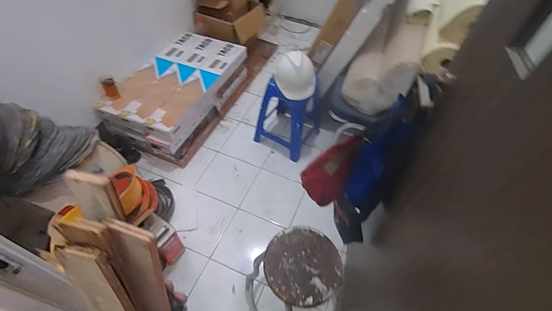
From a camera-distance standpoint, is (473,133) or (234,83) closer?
(473,133)

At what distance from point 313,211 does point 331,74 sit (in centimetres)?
76.9

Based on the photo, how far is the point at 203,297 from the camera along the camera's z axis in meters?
1.306

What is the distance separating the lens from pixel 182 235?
146.9 cm

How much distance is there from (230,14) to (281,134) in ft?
3.121

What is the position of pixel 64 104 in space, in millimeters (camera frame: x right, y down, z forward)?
(-1101, -263, 1507)

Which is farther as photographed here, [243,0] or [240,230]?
[243,0]

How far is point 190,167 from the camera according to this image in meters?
1.741

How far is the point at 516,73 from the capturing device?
0.449m

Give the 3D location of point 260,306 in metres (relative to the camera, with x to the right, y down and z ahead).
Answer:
(-0.067, 0.657, 1.260)

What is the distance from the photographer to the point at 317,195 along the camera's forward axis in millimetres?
1034

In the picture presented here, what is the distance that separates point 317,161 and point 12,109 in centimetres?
113.7

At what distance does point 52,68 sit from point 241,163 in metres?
1.044

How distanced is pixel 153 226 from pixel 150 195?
17.0 centimetres

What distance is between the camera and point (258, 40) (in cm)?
252.5

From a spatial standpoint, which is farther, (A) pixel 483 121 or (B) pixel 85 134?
(B) pixel 85 134

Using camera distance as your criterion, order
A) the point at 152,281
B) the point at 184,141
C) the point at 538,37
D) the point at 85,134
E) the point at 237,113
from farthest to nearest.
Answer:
the point at 237,113
the point at 184,141
the point at 85,134
the point at 538,37
the point at 152,281

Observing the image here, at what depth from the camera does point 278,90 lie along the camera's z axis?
1.563m

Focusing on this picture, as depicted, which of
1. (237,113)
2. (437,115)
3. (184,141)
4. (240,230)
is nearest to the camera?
(437,115)

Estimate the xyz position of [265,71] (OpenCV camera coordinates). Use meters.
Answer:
(-0.090, -0.686, 2.376)

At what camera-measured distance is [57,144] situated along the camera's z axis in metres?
1.202

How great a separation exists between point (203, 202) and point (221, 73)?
2.678 feet

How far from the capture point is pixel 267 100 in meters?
1.637
